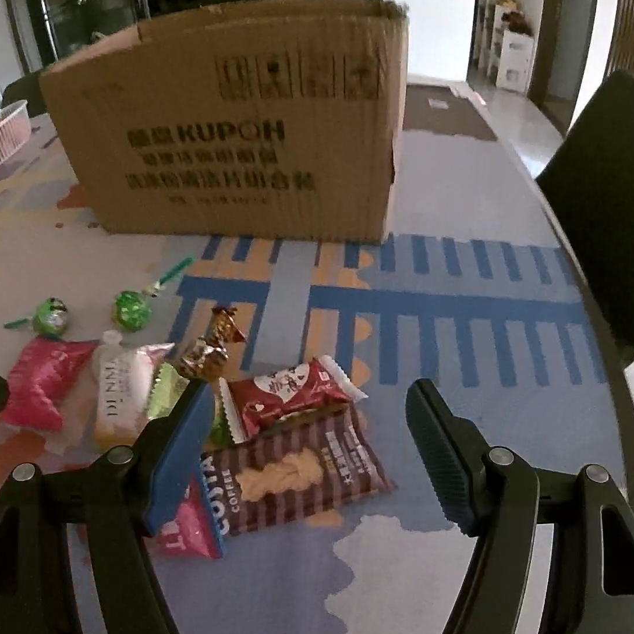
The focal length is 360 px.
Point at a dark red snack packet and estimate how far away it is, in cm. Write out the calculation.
Pixel: (316, 383)
Edges: (226, 413), (342, 370)
Span in pixels = √((342 − 226)² + (413 − 370)²) = 124 px
Actual span ≈ 6.0 cm
Distance from the camera = focal length × actual span / span in pixels = 360 × 6.0 / 124 = 17.4 cm
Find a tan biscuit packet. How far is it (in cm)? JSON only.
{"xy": [297, 473], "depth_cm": 14.3}
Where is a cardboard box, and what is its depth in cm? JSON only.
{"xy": [248, 118], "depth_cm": 17.7}
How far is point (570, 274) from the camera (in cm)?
22.0
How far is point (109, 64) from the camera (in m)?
0.152
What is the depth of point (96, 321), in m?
0.213
